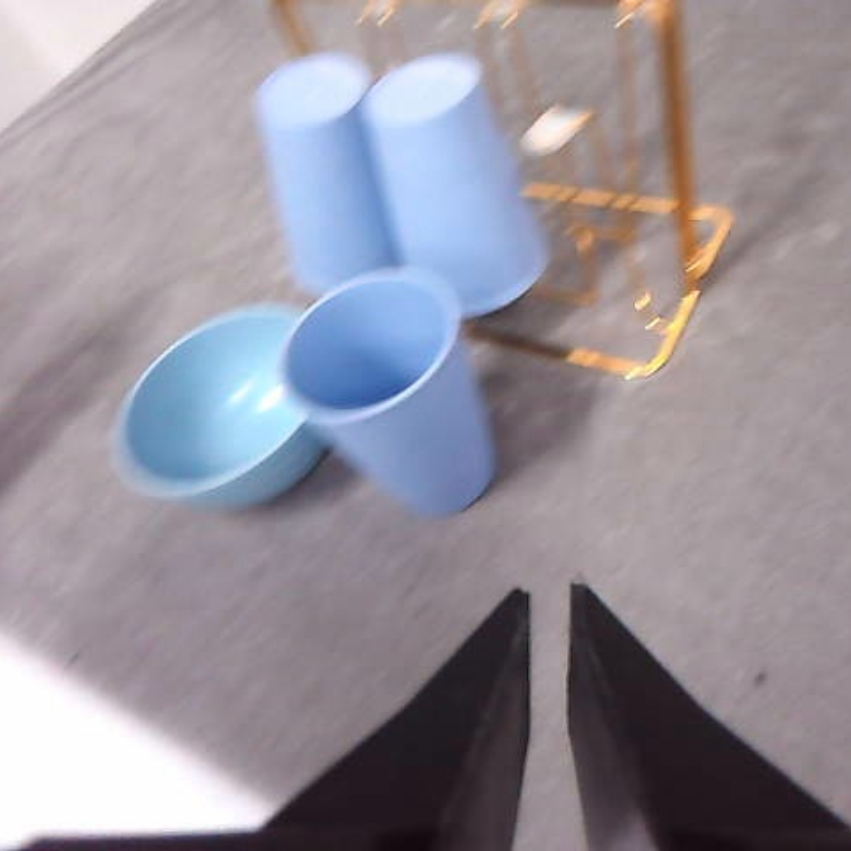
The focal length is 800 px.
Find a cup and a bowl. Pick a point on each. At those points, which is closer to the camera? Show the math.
Cup: at (463, 222), depth ≈ 39.7 cm
Bowl: at (215, 435), depth ≈ 46.8 cm
Comparison: 39.7 < 46.8
Closer: cup
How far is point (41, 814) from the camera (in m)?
0.373
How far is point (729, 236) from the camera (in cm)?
47.8
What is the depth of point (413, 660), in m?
0.371
